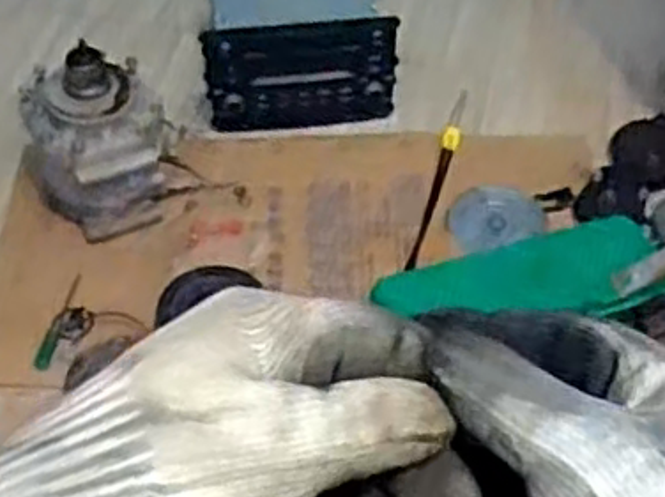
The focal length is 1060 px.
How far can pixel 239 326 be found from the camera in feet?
0.961

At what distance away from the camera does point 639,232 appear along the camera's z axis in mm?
1047

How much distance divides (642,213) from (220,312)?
885 mm

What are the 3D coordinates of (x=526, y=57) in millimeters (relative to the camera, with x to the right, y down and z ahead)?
(241, -237, 1327)

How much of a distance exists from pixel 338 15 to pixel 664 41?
0.433 metres

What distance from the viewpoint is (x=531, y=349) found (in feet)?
1.012

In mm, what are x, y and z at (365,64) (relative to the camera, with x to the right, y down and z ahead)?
(36, -204, 1185)

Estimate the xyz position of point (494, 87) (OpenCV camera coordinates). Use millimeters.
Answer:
(196, -194, 1288)

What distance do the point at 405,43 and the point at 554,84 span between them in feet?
0.633

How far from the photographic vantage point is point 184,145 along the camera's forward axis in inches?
47.65

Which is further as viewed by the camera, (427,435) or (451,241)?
(451,241)

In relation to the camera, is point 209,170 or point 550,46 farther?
point 550,46

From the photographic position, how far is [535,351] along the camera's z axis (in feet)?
1.010

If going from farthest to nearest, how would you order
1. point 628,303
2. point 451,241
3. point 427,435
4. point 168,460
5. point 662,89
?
point 662,89 → point 451,241 → point 628,303 → point 427,435 → point 168,460

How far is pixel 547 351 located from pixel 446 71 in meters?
1.029

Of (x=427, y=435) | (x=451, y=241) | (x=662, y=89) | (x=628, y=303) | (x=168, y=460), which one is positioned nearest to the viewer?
(x=168, y=460)

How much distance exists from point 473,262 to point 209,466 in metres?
0.741

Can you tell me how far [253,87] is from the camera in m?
1.189

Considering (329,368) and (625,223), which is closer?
(329,368)

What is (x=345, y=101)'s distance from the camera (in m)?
1.201

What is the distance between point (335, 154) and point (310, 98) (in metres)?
0.069

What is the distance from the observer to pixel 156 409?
26.7cm

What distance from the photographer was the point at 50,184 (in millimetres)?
1104
